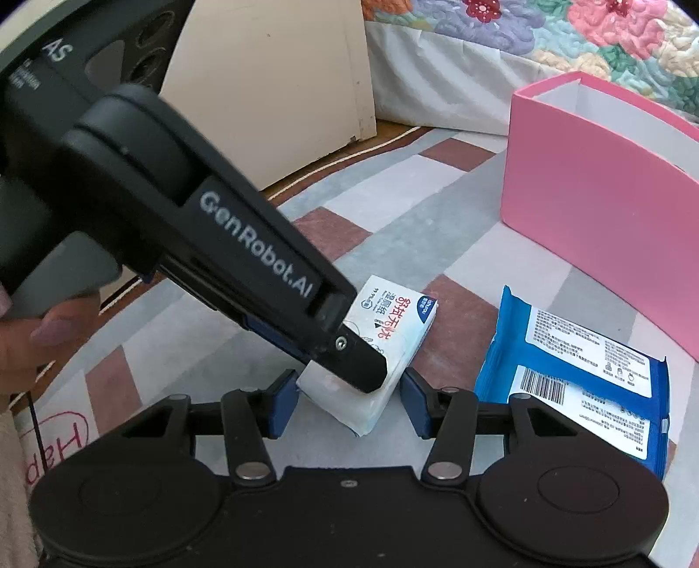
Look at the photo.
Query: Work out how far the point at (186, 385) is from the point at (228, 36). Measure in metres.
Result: 0.281 m
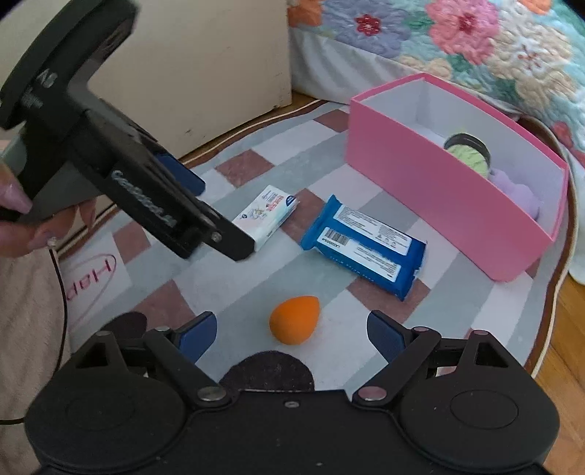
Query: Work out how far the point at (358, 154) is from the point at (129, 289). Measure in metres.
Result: 0.342 m
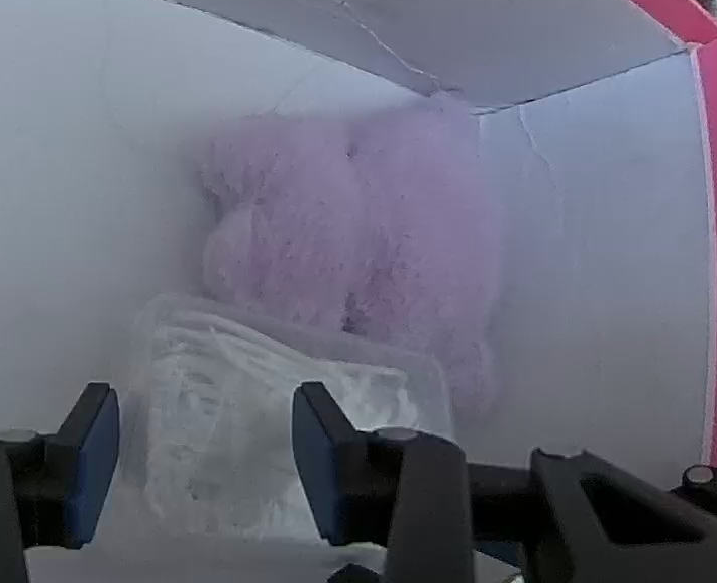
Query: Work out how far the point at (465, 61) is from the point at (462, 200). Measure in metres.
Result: 0.045 m
